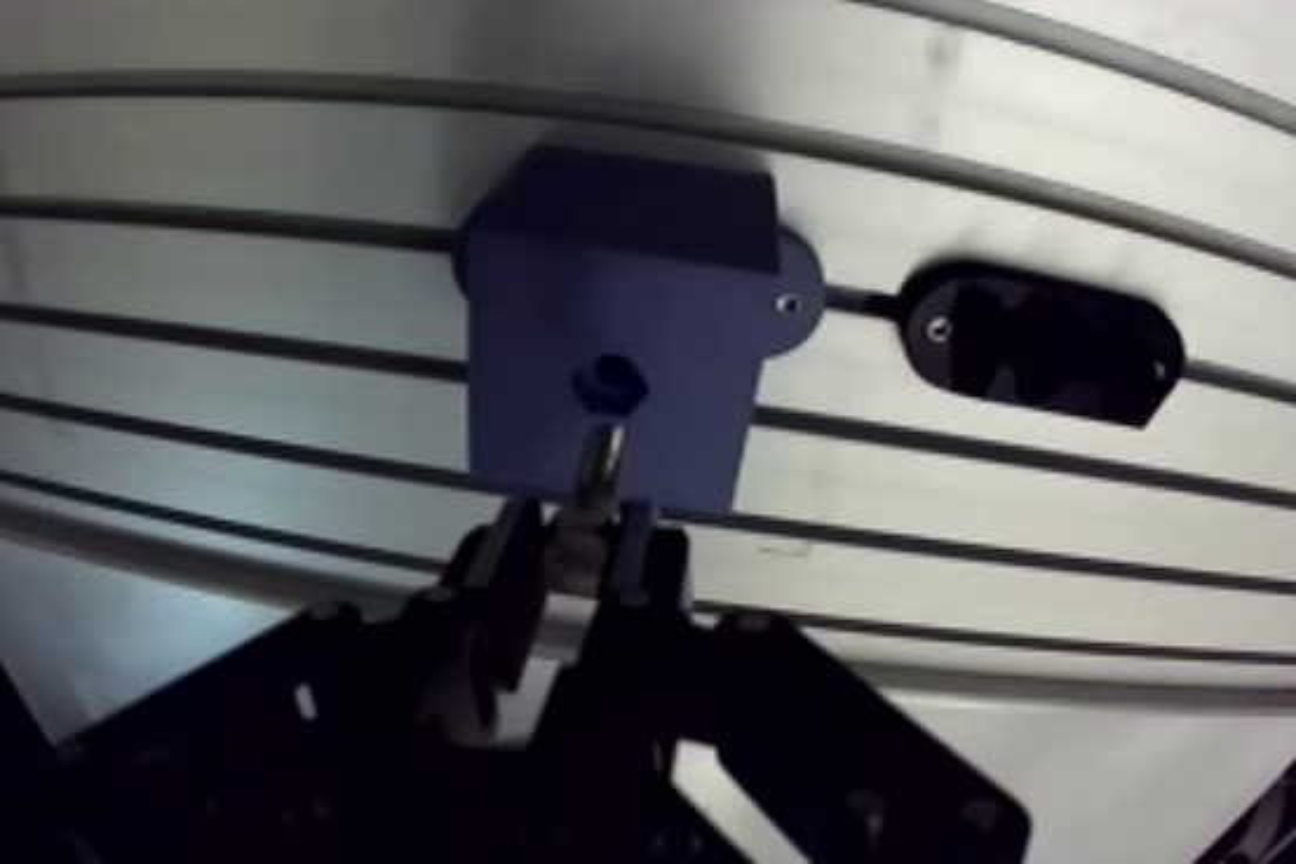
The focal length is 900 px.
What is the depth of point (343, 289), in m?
0.287
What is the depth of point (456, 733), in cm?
11.8
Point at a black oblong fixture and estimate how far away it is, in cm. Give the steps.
Pixel: (1022, 339)
Opposite edges: (1024, 406), (1052, 277)
Apparent span = sqrt((1052 - 1024)^2 + (406 - 277)^2) = 132 px
True span: about 4.3 cm
Depth = focal length * true span / apparent span = 900 * 4.3 / 132 = 29.3 cm
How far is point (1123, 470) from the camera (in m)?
0.334
